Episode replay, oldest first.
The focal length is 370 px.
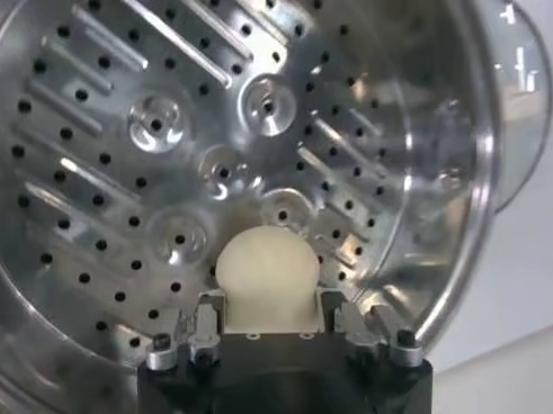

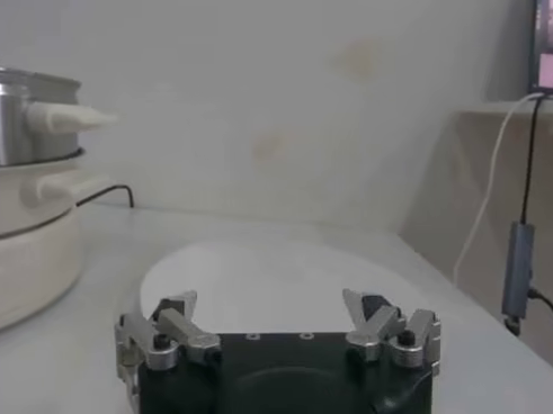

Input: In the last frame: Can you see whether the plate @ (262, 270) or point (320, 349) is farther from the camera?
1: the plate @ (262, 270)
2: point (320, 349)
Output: 1: the plate @ (262, 270)
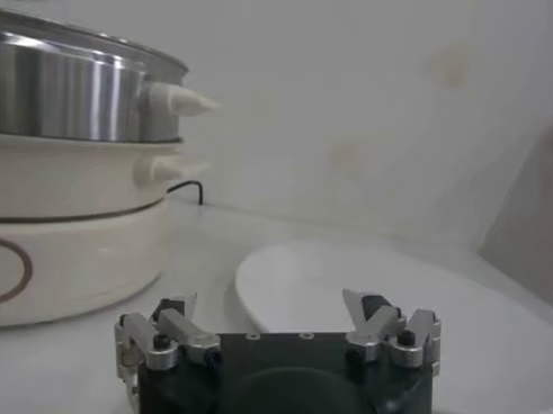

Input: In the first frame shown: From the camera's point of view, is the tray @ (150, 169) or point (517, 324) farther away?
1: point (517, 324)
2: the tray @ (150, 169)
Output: 1: point (517, 324)
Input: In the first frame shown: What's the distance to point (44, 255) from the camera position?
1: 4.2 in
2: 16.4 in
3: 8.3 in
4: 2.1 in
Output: 3: 8.3 in
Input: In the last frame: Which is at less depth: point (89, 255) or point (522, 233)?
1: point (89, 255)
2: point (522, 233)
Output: 1: point (89, 255)
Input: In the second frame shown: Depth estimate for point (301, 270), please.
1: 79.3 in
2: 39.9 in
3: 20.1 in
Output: 3: 20.1 in
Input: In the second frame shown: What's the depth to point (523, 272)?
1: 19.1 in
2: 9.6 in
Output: 1: 19.1 in
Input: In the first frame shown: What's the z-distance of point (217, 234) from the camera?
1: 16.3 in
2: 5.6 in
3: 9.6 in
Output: 3: 9.6 in
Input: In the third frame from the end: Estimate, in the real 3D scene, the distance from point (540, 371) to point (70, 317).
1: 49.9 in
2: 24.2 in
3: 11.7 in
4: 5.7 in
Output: 2: 24.2 in
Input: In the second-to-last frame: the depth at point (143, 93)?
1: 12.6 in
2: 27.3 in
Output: 2: 27.3 in
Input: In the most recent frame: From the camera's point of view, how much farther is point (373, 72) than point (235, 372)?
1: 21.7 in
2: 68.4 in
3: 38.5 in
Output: 1: 21.7 in
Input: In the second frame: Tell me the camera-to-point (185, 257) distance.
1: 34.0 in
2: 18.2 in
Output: 2: 18.2 in
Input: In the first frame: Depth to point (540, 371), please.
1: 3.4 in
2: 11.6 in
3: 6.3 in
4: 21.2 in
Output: 4: 21.2 in
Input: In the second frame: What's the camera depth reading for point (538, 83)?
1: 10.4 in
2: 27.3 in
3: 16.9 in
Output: 2: 27.3 in
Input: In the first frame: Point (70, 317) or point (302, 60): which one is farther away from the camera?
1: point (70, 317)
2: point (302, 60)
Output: 2: point (302, 60)
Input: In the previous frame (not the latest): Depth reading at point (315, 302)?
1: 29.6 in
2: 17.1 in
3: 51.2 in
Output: 2: 17.1 in
